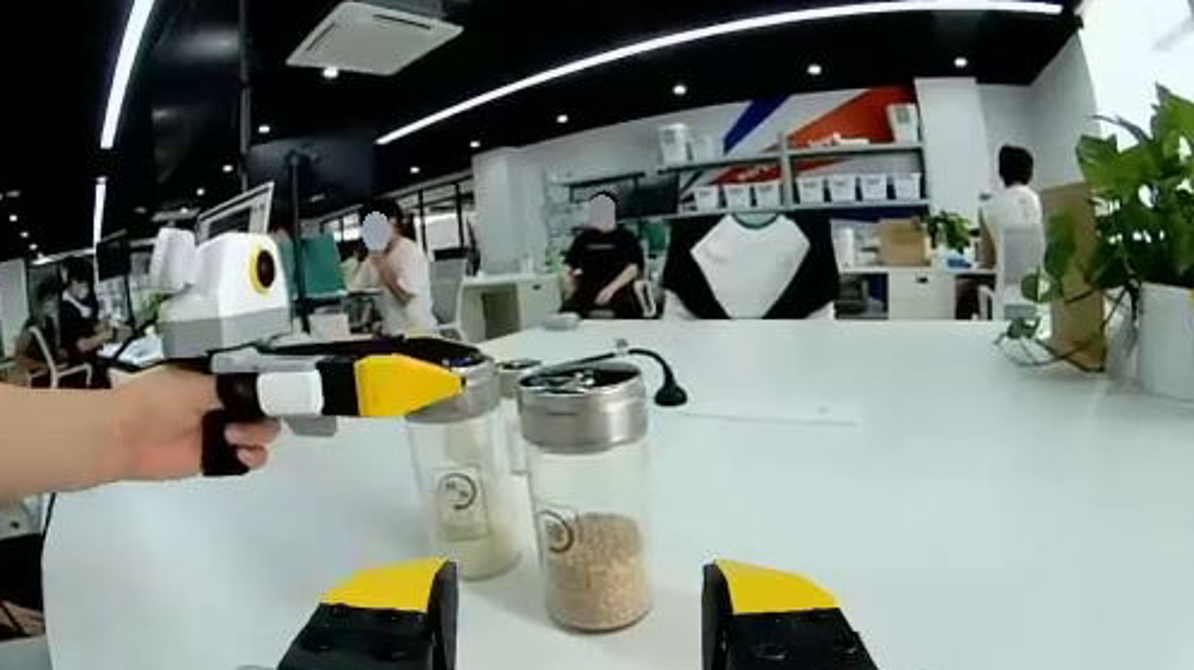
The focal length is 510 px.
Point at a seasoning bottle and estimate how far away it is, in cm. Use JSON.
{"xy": [580, 411], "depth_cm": 18.9}
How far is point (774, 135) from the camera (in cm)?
472.0
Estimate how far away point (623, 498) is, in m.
0.201
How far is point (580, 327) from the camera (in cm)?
117.6
